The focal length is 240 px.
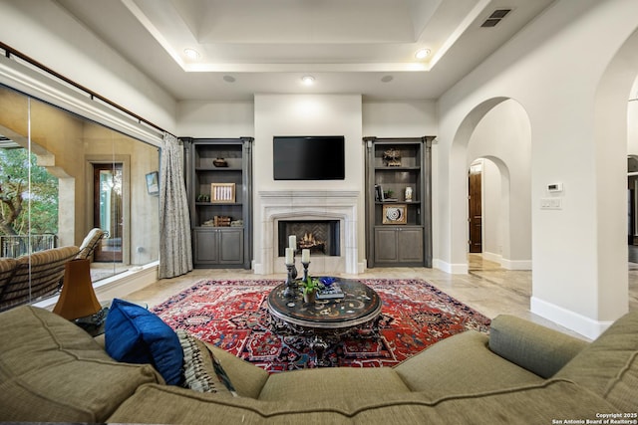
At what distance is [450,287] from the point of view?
3.24 meters

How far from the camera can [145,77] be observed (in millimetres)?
3424

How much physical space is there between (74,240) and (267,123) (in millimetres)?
2915

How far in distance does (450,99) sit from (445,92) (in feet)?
0.68

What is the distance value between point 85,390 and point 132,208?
3883 mm

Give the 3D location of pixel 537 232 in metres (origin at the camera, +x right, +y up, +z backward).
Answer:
(2.22, -0.20, -2.42)

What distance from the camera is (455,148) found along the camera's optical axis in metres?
3.91

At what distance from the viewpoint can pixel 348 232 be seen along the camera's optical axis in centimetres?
404

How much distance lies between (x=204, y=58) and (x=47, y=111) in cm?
188

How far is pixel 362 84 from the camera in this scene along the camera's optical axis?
378 cm

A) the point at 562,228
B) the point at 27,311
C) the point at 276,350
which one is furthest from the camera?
the point at 562,228

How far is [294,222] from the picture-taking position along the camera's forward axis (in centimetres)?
435

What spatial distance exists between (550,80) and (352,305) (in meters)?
2.83

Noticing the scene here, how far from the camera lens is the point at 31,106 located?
207 centimetres

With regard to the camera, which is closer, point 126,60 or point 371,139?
point 126,60

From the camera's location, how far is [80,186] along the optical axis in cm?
256

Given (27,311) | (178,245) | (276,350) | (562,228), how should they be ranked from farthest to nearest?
(178,245) > (562,228) > (276,350) > (27,311)

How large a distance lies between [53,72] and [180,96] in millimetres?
2114

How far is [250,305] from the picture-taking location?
105 inches

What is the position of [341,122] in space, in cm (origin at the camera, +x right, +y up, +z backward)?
(38, 154, -409)

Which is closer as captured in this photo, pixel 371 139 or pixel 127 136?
pixel 127 136

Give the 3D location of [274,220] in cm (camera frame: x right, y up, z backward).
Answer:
(-76, -14, -408)

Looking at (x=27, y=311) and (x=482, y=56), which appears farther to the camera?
(x=482, y=56)
